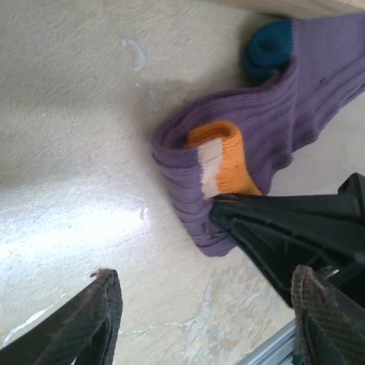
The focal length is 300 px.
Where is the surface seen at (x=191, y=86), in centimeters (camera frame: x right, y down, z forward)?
(0.5, -5.1, 15.8)

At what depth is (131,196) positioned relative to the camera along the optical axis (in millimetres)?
156

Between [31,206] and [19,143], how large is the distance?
0.027 meters

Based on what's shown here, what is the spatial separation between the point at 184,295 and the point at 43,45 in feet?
0.541

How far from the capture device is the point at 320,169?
26.8cm

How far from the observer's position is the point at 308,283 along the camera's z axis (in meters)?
0.076

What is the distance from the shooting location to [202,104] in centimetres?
14.4

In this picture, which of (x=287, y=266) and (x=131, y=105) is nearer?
(x=131, y=105)

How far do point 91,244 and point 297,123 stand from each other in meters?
0.153

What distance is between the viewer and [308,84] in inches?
7.75

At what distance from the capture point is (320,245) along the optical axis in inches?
5.60

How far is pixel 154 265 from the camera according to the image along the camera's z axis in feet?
0.586

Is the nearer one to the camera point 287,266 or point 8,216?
point 8,216

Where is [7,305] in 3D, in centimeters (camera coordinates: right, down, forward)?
(-7.6, 5.4, 13.4)

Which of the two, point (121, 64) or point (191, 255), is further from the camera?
point (191, 255)

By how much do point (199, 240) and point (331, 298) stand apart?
121 millimetres

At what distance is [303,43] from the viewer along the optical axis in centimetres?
18.4
